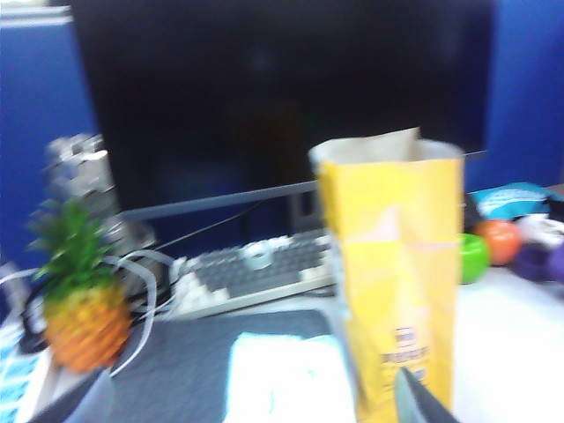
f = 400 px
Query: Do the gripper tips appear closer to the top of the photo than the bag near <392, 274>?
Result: no
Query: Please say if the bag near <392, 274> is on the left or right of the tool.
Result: right
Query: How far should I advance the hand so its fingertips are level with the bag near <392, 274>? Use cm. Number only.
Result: 21.6
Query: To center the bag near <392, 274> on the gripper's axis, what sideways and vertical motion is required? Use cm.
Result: 9.7 right, 13.7 down
